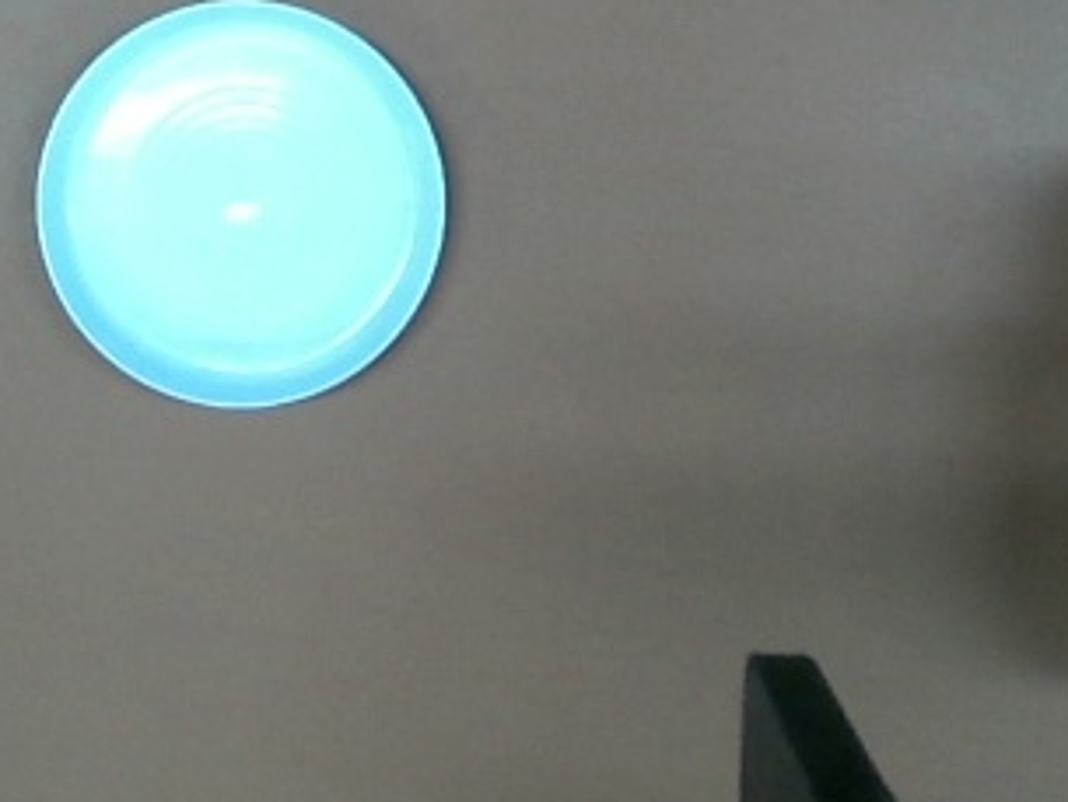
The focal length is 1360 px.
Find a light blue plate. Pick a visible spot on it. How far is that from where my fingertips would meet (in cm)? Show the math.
Where the fingertips would meet: pixel (342, 731), depth ≈ 16.4 cm
Light blue plate: pixel (243, 187), depth ≈ 63.2 cm
Ahead = object depth − fingertip depth = 63.2 − 16.4 = 46.8 cm
Right of the fingertips ≈ -7.5 cm
Down from the fingertips ≈ -7.7 cm
Distance = √(ahead² + right² + down²) = √(46.8² + (-7.5)² + (-7.7)²) = 48.0 cm
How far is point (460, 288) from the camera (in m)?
0.639
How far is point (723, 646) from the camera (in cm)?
64.5
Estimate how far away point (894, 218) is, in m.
0.641
